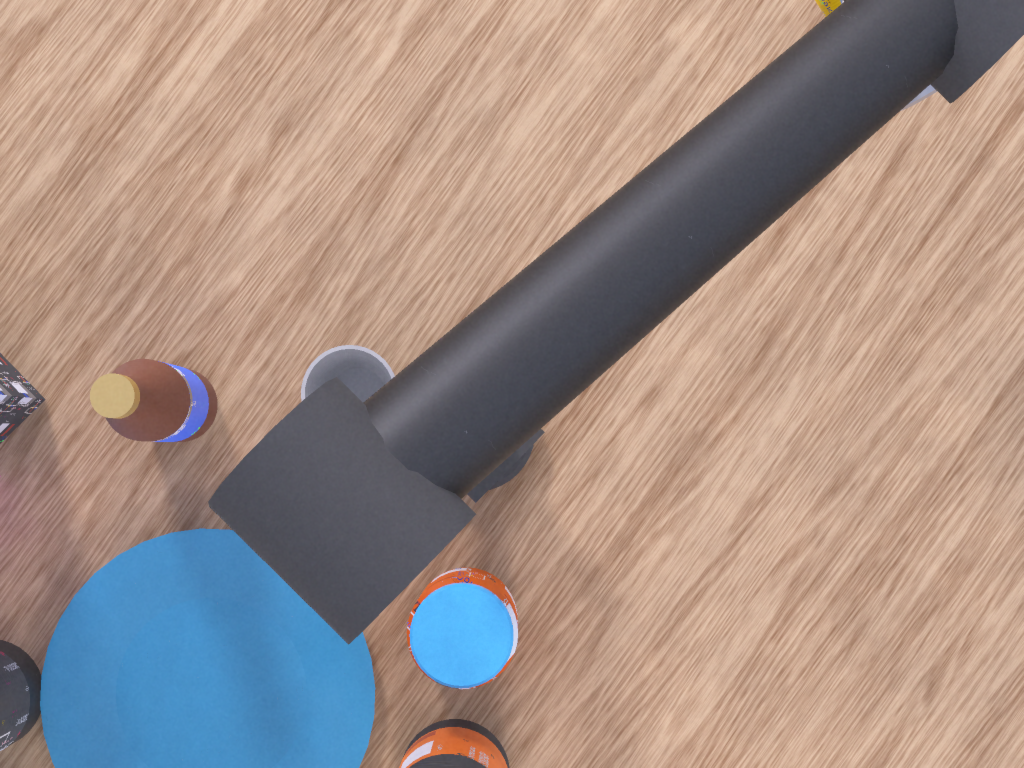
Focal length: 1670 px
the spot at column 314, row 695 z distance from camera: 1.3 metres
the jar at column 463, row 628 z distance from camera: 1.2 metres
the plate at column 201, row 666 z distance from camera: 1.3 metres
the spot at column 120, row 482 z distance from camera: 1.4 metres
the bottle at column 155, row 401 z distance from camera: 1.2 metres
